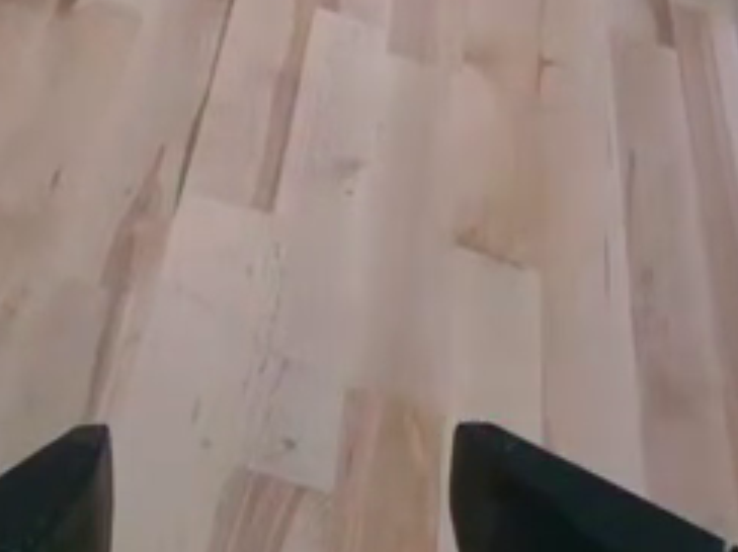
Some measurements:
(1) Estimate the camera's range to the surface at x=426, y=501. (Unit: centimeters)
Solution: Its depth is about 39.9cm.
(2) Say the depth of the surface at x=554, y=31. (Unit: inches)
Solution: It's about 23.9in away.
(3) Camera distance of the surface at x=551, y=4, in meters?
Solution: 0.621m or so.
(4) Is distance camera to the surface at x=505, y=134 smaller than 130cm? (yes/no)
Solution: Yes
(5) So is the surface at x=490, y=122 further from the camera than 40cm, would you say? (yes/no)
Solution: Yes
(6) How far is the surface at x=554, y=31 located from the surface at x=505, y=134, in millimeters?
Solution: The distance is about 102mm.
